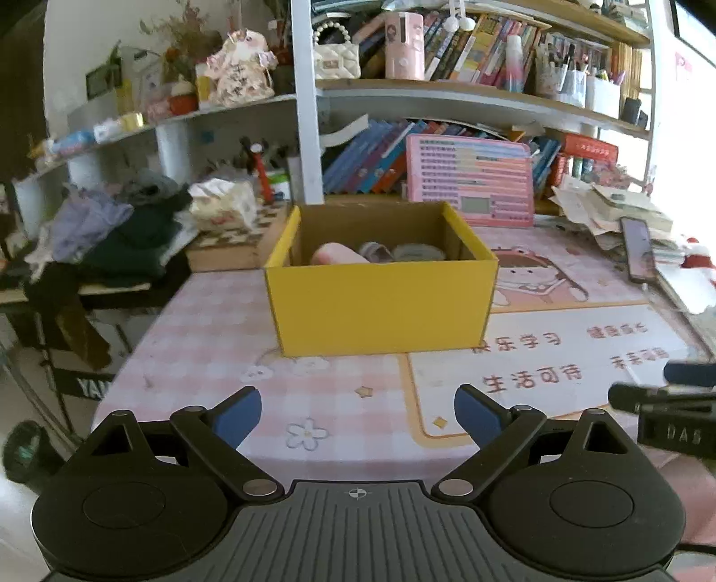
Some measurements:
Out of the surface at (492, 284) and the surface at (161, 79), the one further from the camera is the surface at (161, 79).
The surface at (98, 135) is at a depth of 66 cm.
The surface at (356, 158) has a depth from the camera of 77 cm.
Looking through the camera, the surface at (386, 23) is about 52 cm away.
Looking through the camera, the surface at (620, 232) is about 55 cm away.
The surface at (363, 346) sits 38 cm from the camera.
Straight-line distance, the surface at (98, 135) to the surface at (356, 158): 79 cm.
